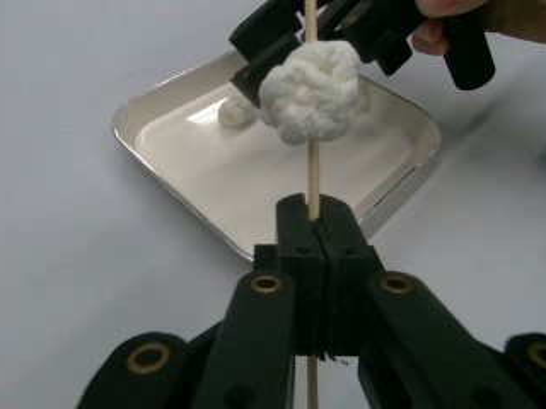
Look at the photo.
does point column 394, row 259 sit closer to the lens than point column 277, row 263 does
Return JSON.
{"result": false}
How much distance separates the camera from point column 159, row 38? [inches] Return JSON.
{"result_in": 11.7}
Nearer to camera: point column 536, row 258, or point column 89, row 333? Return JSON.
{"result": "point column 89, row 333"}
